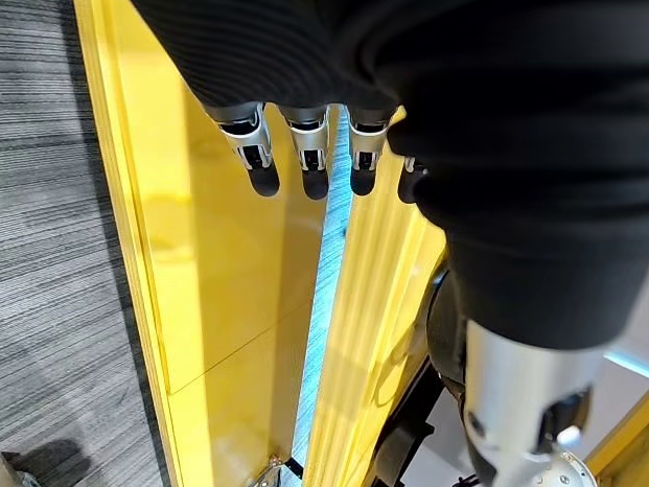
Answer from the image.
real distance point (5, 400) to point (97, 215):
30 cm
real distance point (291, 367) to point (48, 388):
49 cm
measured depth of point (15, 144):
40 cm
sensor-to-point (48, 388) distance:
51 cm
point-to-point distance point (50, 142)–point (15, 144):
4 cm
